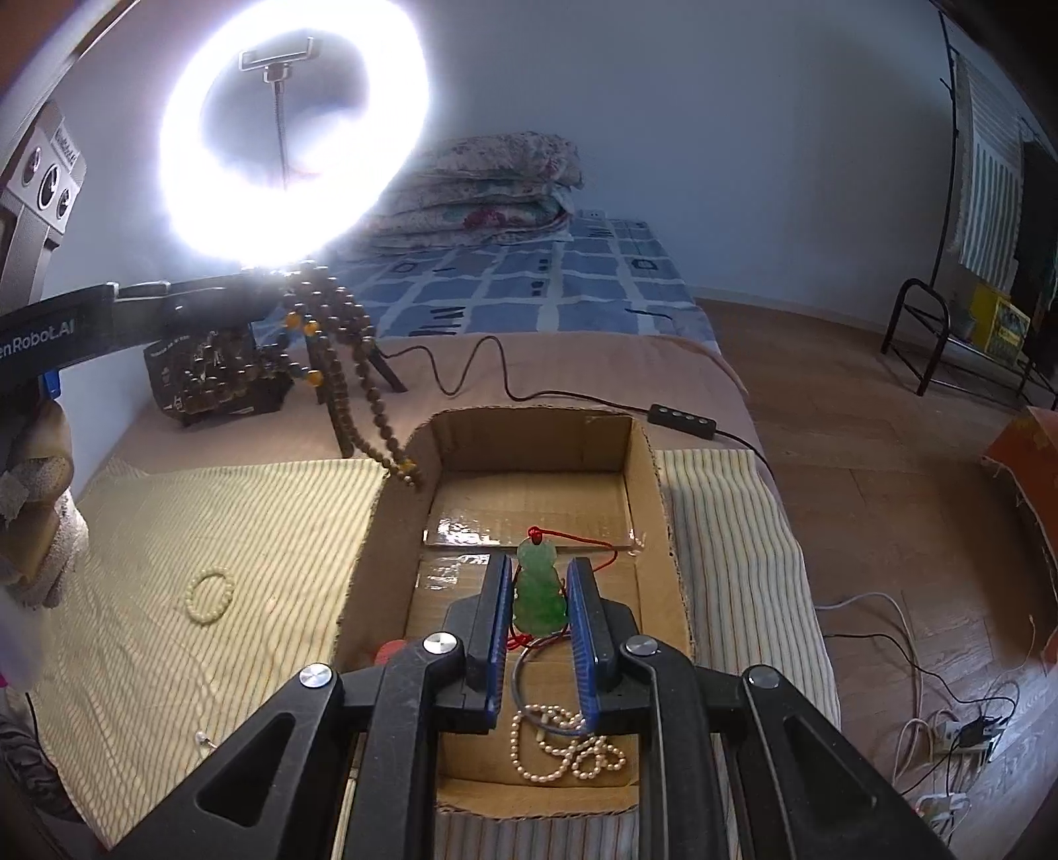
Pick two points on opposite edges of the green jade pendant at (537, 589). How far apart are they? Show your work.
Actual size ≈ 3.0 cm
Endpoints: (533, 543), (542, 637)
Apparent size = √((542 − 533)² + (637 − 543)²) = 94 px
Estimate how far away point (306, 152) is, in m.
0.22
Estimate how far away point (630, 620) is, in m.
0.09
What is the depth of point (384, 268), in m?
0.93
